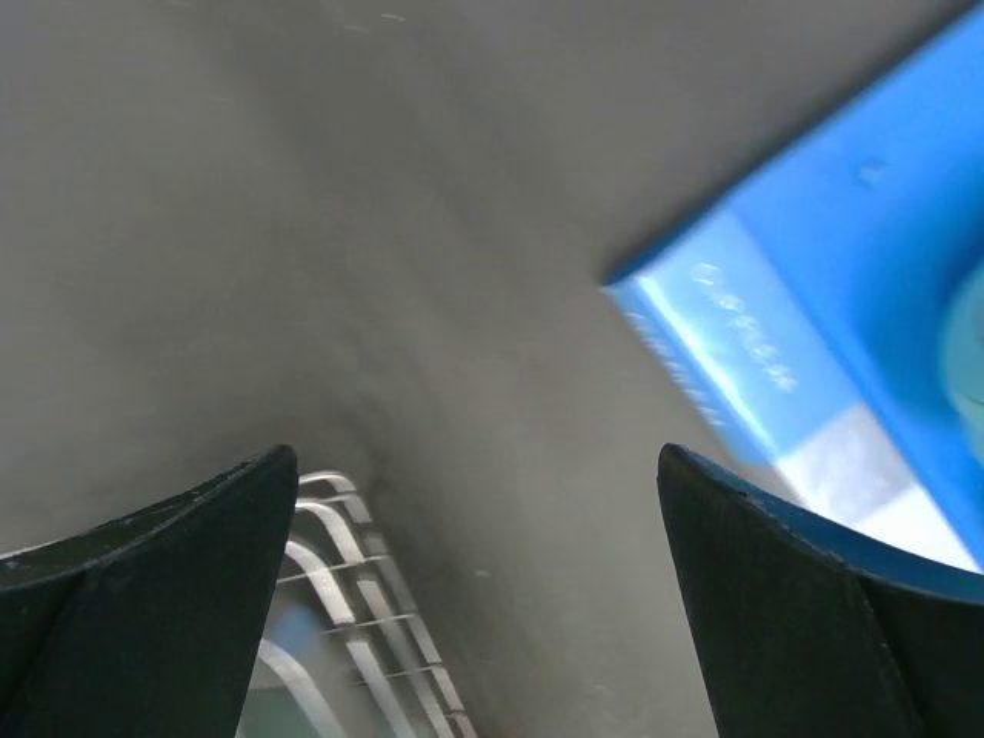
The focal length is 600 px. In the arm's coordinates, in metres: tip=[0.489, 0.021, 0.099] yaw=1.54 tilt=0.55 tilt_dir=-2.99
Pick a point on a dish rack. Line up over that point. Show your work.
Dish rack: pixel (349, 654)
Where the gripper would land: (502, 362)
Offset right in the picture ≈ -0.070 m
Offset up in the picture ≈ -0.147 m
Picture right, in the arm's axes = (cos(yaw), sin(yaw)) = (cos(1.54), sin(1.54)) = (0.031, 1.000)
Picture up, in the arm's axes = (-sin(yaw), cos(yaw)) = (-1.000, 0.031)
Move = offset right × picture right + offset up × picture up = -0.070 × (0.031, 1.000) + (-0.147) × (-1.000, 0.031) = (0.145, -0.075) m
New position = tip + move = (0.489, 0.021) + (0.145, -0.075) = (0.634, -0.054) m
Length of the move = √(0.145² + (-0.075)²) = 0.163 m
Lined up to begin with (within 0.02 m)? 0.163 ≥ 0.02, so no
